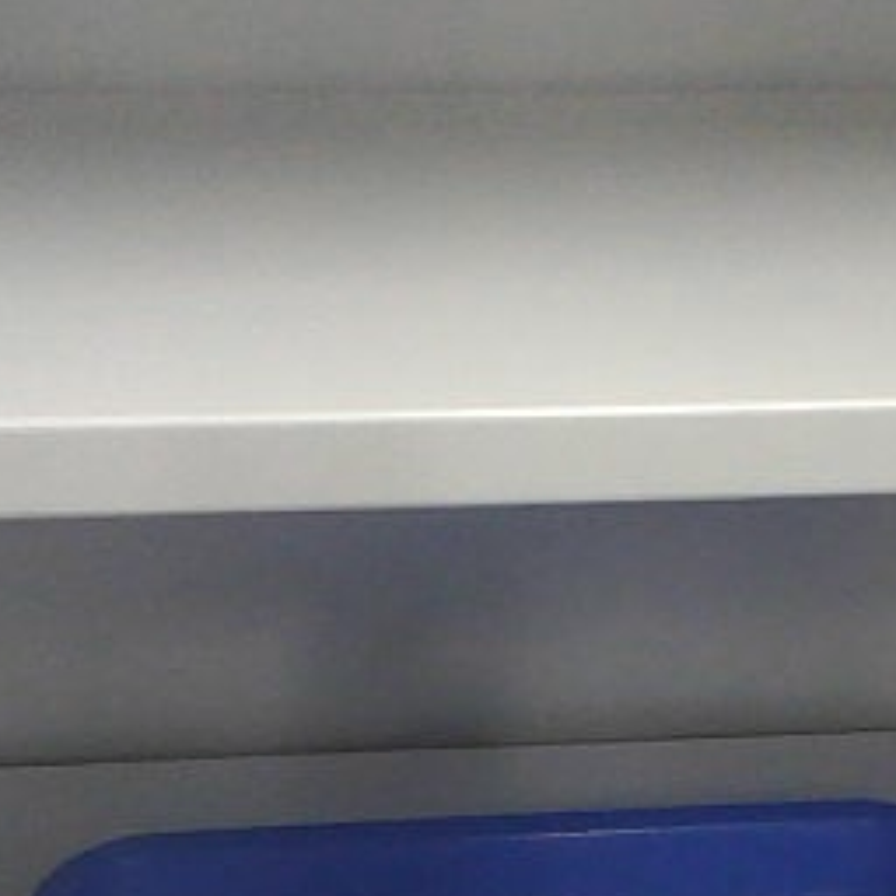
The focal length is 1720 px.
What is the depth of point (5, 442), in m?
0.313
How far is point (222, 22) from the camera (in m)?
0.632
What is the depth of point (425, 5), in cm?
63.5
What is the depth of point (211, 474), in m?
0.317
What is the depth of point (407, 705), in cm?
75.8
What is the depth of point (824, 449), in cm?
32.7
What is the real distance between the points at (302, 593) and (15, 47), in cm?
23.6
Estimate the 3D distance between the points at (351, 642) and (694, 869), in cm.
19.7
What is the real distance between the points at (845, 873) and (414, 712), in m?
0.219
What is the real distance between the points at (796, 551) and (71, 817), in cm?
32.1
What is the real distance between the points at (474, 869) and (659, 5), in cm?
32.8
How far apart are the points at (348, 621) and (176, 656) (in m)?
0.074
